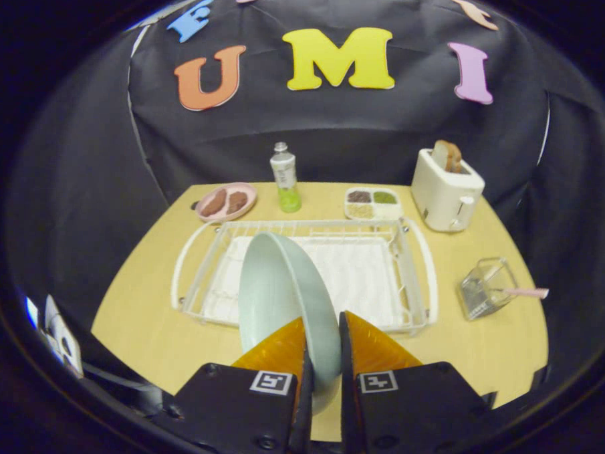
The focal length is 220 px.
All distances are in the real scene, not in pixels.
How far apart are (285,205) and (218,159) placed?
433 millimetres

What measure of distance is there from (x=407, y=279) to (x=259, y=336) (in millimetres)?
297

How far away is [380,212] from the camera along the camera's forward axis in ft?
1.872

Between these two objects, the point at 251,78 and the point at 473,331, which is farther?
the point at 251,78

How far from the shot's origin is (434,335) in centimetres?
28.0

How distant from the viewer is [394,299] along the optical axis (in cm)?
35.7

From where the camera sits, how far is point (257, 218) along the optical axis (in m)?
0.623

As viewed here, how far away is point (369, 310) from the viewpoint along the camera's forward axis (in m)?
0.344

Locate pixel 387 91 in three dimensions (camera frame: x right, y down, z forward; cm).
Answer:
(25.6, -51.2, 52.6)

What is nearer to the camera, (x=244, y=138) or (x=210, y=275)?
(x=210, y=275)

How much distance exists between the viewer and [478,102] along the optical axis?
433 mm

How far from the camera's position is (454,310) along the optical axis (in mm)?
306

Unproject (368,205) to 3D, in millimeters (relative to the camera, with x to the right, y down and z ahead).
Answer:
(190, -73, 609)

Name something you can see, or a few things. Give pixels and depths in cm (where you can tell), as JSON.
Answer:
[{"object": "pink dish", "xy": [225, 202], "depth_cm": 69.0}, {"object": "cream toaster", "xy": [446, 188], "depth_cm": 39.7}, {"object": "white wire dish rack", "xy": [423, 265]}, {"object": "white cloth", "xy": [364, 279], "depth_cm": 40.6}, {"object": "clear basket", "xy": [484, 288]}, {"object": "spoon", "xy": [527, 293]}]

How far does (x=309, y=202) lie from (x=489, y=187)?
789mm

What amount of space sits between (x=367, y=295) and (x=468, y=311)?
205mm

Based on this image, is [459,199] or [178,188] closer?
[459,199]

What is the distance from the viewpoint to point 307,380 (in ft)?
0.222
